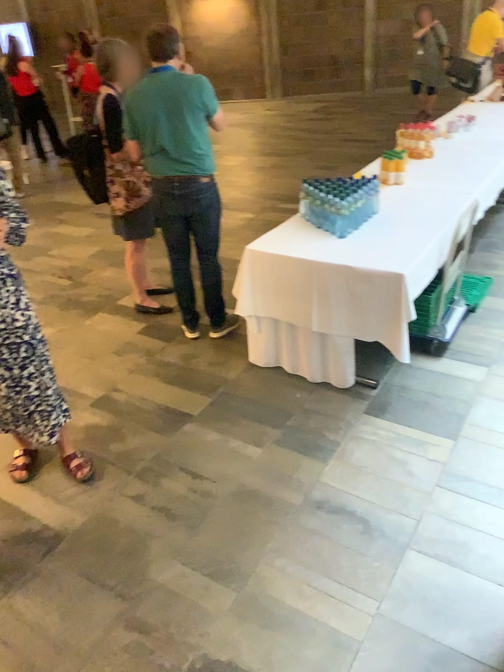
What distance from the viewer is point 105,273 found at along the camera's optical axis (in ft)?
15.1

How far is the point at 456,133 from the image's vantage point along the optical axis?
14.9 ft

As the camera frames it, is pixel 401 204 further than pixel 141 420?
Yes

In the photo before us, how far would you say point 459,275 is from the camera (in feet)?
12.7

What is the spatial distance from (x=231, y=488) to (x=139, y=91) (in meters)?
2.01

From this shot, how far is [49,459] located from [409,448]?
1708 millimetres

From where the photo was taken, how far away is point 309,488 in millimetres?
2406

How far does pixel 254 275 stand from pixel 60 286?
2.20 m

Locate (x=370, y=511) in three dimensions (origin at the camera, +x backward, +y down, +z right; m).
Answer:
(-2.26, 0.74, 0.48)

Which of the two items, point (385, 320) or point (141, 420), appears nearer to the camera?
point (385, 320)

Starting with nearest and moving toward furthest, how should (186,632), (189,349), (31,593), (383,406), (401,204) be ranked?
(186,632)
(31,593)
(383,406)
(401,204)
(189,349)

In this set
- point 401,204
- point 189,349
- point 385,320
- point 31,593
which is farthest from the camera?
point 189,349

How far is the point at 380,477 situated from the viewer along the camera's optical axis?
2416mm

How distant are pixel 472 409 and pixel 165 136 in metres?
2.08

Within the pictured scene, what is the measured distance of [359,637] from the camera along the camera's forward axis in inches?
71.6

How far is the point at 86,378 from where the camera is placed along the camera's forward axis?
3.29 metres

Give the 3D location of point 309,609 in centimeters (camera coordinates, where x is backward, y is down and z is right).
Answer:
(-192, 96, 20)

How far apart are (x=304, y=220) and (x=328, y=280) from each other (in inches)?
20.9

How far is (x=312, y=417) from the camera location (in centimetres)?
281

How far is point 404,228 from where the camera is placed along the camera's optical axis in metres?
2.94

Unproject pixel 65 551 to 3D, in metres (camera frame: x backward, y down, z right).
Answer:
(-2.23, 0.89, -0.74)

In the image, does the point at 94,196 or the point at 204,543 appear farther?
the point at 94,196

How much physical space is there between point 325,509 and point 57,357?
2.03m
